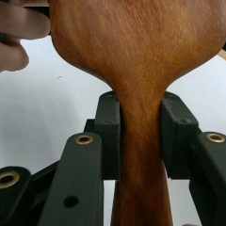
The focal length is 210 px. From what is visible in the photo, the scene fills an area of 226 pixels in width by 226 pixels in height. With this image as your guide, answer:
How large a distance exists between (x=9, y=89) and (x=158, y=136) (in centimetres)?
25.5

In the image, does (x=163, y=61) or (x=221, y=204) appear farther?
(x=163, y=61)

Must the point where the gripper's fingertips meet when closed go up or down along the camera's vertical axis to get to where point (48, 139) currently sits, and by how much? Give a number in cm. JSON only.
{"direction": "down", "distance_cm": 2.1}

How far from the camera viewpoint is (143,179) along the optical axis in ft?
0.28

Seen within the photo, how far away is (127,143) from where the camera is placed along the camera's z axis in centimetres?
8.8

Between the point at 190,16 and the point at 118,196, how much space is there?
80 millimetres

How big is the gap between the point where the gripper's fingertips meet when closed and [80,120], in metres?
0.15

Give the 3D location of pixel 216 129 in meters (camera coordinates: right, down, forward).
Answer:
(0.141, 0.022, 0.270)

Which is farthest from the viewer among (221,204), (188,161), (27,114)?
(27,114)

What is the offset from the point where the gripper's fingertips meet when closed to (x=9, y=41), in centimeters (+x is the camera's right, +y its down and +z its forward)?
(-9.0, -6.1, 4.1)

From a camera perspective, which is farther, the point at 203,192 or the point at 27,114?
the point at 27,114

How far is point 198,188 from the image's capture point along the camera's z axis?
71 millimetres

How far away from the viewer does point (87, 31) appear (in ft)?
0.28

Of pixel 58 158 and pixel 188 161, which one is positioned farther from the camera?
pixel 58 158

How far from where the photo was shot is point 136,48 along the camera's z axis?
0.275 ft

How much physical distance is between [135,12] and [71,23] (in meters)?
0.03

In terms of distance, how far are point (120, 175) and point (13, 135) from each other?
0.582ft

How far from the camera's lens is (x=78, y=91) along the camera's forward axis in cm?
29.5

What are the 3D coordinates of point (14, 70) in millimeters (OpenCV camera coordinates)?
(-75, -33, 160)

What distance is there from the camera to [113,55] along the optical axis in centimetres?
8.6

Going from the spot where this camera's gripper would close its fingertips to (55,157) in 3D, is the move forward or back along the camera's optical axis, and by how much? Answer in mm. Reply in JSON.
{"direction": "forward", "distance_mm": 97}

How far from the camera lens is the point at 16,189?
5.6 cm

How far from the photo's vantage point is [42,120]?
0.24m

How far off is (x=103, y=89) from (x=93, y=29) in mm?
224

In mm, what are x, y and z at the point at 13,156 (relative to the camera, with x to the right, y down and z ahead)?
(-98, 43, 205)

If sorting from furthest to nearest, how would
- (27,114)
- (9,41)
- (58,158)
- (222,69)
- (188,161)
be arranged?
(222,69)
(27,114)
(58,158)
(9,41)
(188,161)
